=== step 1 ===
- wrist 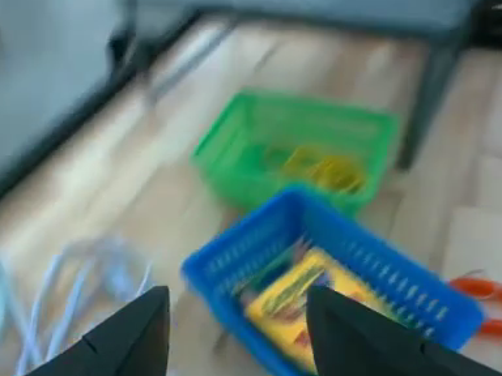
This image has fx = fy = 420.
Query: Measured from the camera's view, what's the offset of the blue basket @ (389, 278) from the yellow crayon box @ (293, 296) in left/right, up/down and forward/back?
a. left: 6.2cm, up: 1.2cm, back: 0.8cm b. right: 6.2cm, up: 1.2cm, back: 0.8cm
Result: b. right: 6.2cm, up: 1.2cm, back: 0.8cm
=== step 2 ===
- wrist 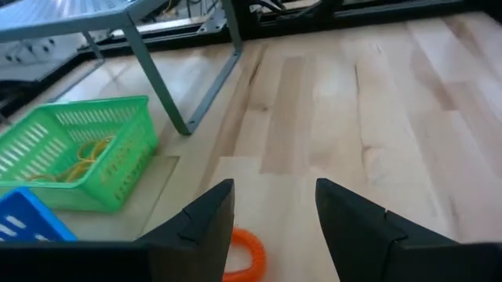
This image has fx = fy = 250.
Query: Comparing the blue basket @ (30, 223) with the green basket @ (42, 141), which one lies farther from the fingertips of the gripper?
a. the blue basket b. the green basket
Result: b. the green basket
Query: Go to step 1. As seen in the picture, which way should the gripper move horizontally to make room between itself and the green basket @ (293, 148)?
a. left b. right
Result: a. left
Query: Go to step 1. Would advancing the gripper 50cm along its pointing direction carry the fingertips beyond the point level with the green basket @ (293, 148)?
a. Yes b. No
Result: a. Yes
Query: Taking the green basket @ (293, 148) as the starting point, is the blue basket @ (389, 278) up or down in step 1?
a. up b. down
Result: b. down
